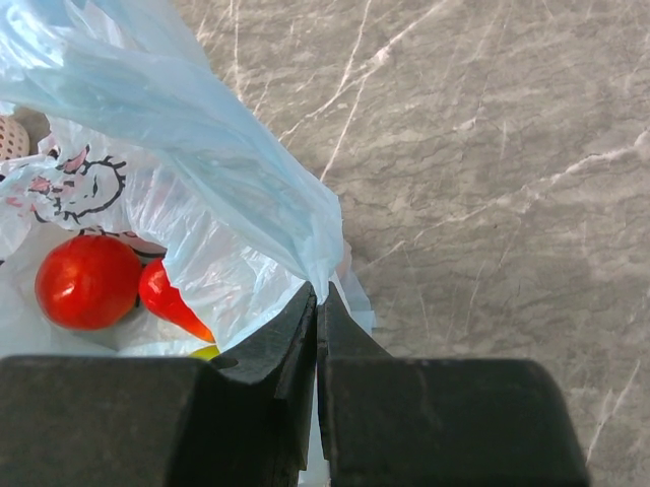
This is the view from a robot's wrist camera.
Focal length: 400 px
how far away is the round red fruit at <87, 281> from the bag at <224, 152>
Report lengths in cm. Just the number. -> 22.8
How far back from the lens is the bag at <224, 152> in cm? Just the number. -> 14.5
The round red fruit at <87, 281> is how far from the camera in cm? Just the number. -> 30.5
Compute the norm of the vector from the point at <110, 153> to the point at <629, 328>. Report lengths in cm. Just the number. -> 30.1
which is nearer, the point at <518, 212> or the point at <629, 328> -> point at <629, 328>
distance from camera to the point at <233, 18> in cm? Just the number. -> 42.4
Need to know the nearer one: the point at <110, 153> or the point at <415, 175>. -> point at <110, 153>
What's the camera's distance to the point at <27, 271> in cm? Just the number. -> 30.2
